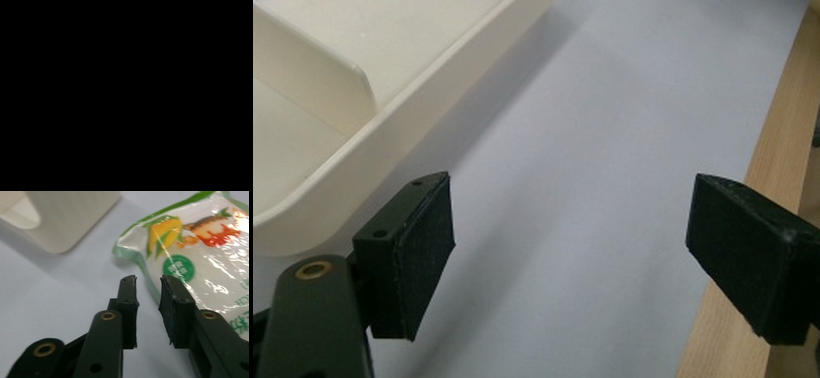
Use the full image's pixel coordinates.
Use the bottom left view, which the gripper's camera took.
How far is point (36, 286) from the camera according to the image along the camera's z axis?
0.638 feet

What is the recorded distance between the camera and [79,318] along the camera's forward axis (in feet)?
0.53

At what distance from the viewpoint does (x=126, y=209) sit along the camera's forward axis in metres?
0.23

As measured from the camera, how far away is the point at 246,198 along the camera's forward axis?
190 millimetres

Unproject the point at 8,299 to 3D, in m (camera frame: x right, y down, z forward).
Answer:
(-0.126, 0.017, 0.194)

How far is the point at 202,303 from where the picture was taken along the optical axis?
11.4 centimetres

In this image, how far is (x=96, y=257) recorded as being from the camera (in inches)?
7.72

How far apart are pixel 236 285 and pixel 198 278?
1.02 inches

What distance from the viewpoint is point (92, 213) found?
203 millimetres

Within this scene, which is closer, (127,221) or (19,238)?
(127,221)

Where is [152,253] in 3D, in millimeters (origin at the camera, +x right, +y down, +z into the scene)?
(24, -27, 146)

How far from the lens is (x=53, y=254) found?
0.702 feet

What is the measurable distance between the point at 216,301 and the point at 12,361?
0.580 feet

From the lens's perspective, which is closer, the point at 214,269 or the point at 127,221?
the point at 214,269

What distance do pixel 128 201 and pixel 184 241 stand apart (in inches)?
5.21

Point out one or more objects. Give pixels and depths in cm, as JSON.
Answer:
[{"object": "bag", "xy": [223, 261], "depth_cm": 12.5}]

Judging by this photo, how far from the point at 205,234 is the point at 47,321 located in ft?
0.55

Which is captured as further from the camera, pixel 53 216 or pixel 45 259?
pixel 45 259
